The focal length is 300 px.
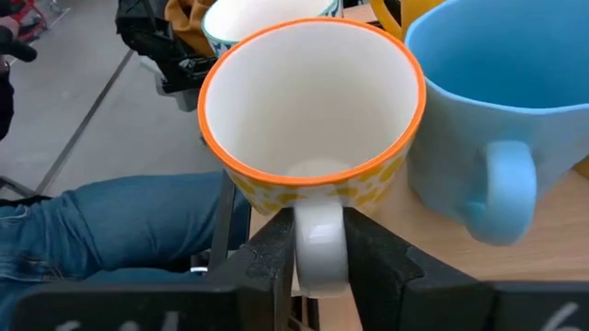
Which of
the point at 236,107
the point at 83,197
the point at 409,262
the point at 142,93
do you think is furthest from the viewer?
the point at 142,93

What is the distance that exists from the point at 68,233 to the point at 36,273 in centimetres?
8.0

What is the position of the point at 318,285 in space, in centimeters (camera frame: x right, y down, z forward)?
(0.8, 3.7, 9.2)

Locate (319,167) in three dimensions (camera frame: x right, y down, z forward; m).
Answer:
(0.014, 0.001, 0.160)

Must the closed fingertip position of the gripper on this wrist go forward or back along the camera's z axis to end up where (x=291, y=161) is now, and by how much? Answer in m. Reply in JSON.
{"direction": "forward", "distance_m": 0.051}

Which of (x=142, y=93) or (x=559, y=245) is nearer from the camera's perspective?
(x=559, y=245)

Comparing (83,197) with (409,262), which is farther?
(83,197)

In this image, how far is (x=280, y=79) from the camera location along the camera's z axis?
0.138 m

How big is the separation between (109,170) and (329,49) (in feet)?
6.871

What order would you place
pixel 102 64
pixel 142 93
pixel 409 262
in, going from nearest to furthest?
1. pixel 409 262
2. pixel 142 93
3. pixel 102 64

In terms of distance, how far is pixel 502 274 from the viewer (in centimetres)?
15.8

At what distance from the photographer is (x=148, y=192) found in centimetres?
57.6

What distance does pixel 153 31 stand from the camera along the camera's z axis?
1.680 ft

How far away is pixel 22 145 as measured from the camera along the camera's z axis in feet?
7.390

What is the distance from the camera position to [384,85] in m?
0.124

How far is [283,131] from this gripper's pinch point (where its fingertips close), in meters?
0.059

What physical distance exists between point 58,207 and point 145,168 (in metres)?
1.319

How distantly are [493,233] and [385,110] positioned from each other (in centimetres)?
6.3

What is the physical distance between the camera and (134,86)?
244.3cm

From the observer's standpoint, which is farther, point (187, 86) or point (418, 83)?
point (187, 86)

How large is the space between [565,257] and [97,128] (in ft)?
8.573

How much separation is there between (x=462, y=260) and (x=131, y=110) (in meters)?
2.494

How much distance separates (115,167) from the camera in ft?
6.088

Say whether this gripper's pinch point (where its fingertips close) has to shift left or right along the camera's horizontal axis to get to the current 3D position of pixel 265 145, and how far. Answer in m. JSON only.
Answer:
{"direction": "left", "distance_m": 0.024}

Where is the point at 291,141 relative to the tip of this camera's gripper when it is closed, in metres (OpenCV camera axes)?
(-0.012, -0.032, 0.048)

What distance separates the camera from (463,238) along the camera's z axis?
17.1cm

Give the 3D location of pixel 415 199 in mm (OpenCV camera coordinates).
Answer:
(81, 22, 195)
